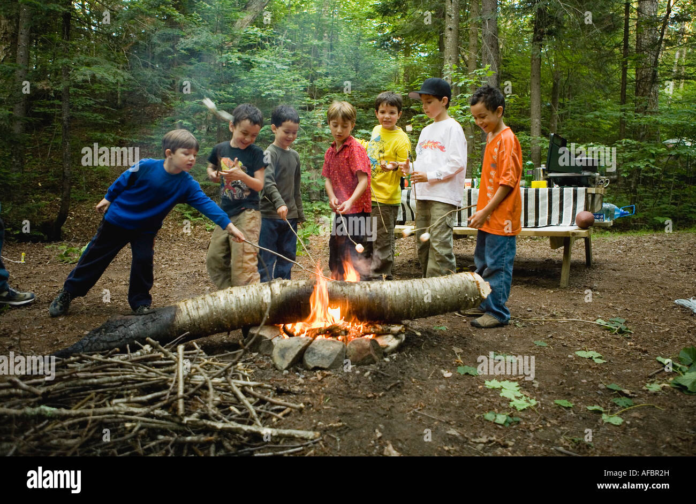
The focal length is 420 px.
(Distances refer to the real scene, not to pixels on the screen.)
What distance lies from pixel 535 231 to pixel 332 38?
1208 cm

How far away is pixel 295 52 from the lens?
1351 cm

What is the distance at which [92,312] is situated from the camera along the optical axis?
4.20 metres

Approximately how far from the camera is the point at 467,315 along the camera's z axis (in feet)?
14.1

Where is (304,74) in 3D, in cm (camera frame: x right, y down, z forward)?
(-137, -566, 1338)

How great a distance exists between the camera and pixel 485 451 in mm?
2221

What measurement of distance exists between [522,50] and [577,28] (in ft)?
8.61

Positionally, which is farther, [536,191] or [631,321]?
[536,191]

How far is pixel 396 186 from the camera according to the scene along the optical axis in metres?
4.57

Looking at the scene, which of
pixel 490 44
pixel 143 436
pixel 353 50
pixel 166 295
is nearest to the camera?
pixel 143 436

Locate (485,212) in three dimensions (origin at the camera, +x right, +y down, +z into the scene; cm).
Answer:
(126, -36, 383)

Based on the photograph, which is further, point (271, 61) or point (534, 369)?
point (271, 61)

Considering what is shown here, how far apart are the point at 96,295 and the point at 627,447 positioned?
17.0 feet

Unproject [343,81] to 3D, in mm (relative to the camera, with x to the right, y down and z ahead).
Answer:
(-127, -5404, 13297)

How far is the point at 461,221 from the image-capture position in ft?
20.4

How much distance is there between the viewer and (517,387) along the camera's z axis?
9.37ft

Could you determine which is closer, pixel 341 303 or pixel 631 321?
pixel 341 303

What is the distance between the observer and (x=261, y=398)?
255 cm

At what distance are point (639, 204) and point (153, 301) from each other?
12897mm

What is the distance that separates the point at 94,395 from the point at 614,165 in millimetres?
12600

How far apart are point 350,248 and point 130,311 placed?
2.27 m

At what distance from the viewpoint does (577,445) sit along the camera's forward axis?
2260 millimetres

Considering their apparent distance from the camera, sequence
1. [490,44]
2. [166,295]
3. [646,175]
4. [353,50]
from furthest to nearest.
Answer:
[353,50]
[646,175]
[490,44]
[166,295]
